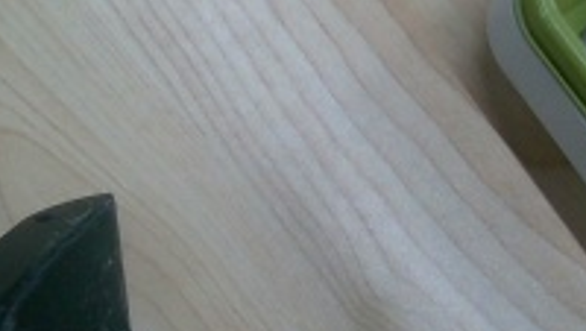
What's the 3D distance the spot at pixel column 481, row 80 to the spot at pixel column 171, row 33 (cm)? 9 centimetres
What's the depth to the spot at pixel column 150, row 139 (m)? 0.18 metres
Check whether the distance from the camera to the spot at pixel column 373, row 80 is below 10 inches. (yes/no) yes
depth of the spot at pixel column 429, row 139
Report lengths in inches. 7 inches
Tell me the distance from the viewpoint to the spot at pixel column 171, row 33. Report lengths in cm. 19 centimetres
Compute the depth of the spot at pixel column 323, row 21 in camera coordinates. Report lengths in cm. 19 centimetres
